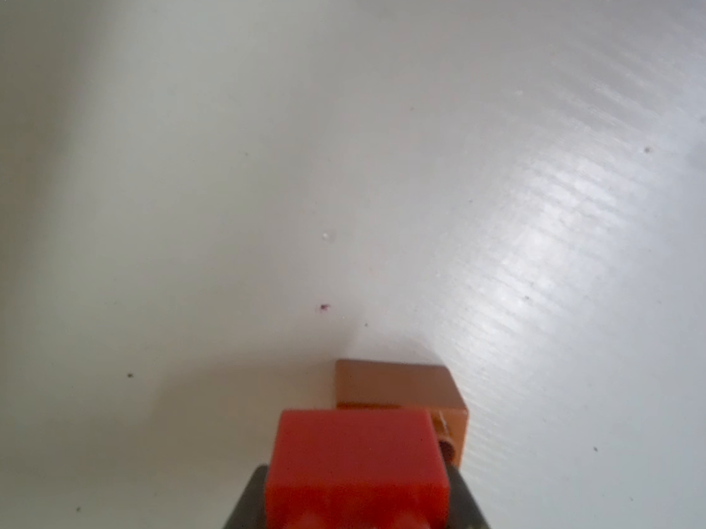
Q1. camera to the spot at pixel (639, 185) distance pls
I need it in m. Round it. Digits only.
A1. 0.10

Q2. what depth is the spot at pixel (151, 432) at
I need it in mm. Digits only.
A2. 118

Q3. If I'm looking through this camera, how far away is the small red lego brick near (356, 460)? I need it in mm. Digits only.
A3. 76

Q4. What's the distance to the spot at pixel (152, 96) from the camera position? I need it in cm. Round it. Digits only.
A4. 9

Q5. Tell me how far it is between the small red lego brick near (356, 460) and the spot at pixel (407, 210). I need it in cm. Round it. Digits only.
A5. 5

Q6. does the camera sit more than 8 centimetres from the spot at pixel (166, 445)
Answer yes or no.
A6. Yes.

